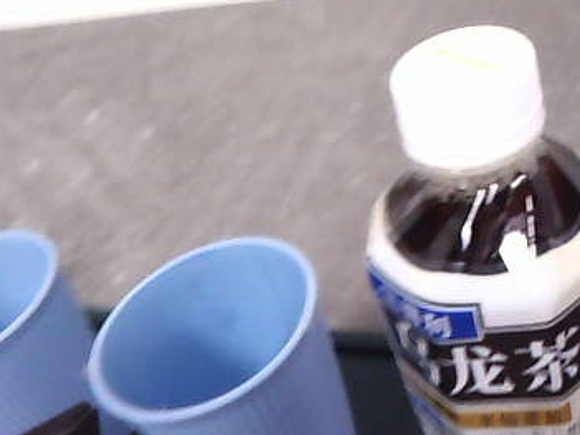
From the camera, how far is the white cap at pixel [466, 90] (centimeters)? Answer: 14.9 cm
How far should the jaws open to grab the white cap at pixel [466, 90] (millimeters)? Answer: 30 mm
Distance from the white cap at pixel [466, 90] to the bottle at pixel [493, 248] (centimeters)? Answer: 3.4 cm
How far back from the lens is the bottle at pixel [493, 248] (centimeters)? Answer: 15.8 cm
